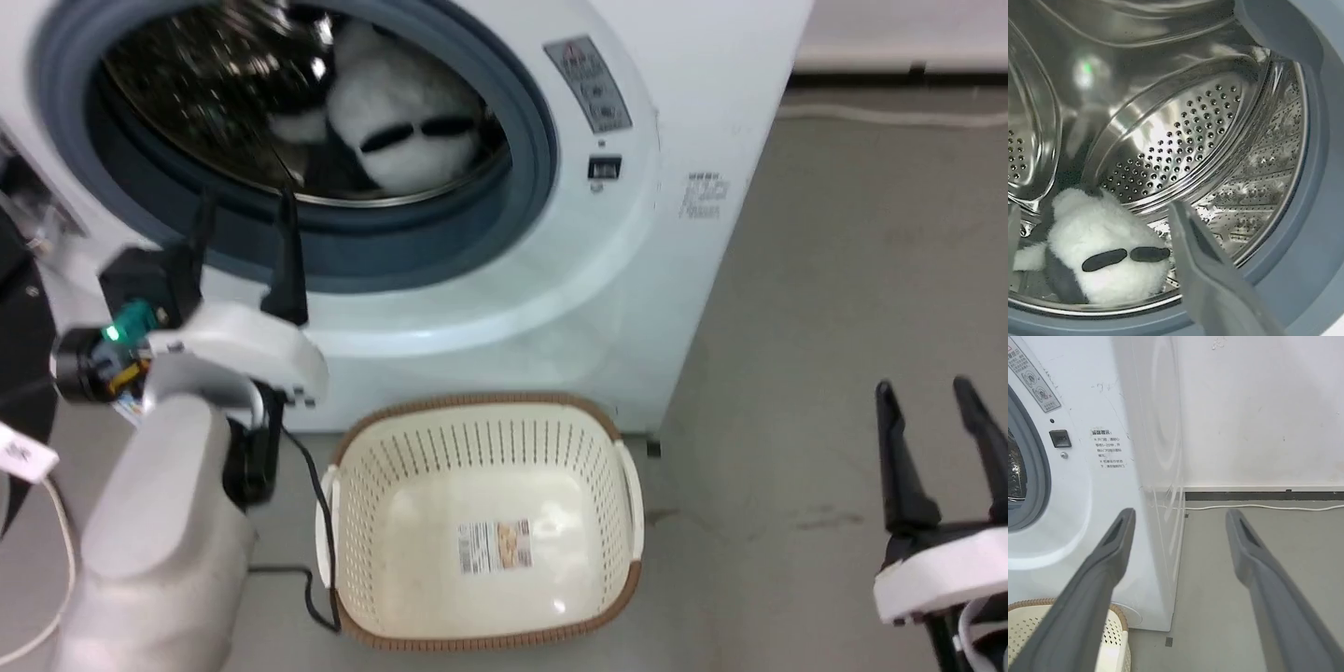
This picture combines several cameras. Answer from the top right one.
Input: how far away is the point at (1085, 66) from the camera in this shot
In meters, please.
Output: Approximately 0.521 meters
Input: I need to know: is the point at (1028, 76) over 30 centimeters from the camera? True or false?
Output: True
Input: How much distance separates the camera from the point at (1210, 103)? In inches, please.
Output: Approximately 23.1 inches
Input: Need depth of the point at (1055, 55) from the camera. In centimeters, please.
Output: Approximately 50.7 centimeters
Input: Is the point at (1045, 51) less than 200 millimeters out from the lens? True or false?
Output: False
